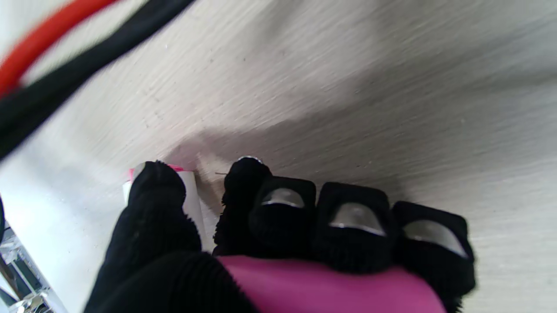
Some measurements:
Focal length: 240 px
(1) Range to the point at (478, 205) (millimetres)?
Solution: 95mm.
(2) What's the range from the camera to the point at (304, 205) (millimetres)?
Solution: 75mm.
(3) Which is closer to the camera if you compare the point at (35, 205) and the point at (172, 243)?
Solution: The point at (172, 243).
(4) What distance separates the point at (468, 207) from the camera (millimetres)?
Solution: 96mm.
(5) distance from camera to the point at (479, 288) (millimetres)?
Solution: 105mm.
